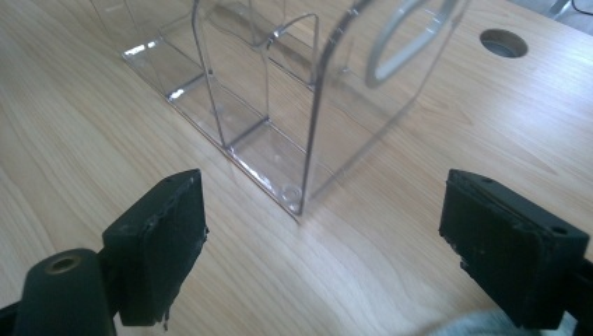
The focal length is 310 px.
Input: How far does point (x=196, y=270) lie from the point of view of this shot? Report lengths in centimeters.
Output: 19.2
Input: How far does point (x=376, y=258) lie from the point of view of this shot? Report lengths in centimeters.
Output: 20.0
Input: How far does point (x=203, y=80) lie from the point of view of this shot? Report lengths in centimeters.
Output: 28.0
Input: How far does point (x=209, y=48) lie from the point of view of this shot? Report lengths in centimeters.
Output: 30.5
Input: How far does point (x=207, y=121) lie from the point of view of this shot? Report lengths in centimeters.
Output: 25.5
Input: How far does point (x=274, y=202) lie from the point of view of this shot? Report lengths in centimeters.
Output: 21.9
